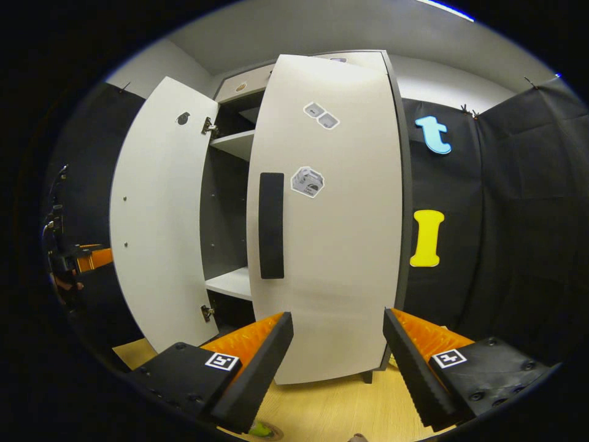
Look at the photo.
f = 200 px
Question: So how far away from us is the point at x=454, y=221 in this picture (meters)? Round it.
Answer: approx. 0.73 m

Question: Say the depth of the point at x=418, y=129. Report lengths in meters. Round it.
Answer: approx. 0.79 m

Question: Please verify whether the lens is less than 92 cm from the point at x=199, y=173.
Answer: yes

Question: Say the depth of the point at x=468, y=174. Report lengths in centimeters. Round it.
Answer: approx. 69 cm

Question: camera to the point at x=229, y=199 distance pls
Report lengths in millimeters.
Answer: approx. 600 mm

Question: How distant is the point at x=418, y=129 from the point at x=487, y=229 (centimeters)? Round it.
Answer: approx. 71 cm

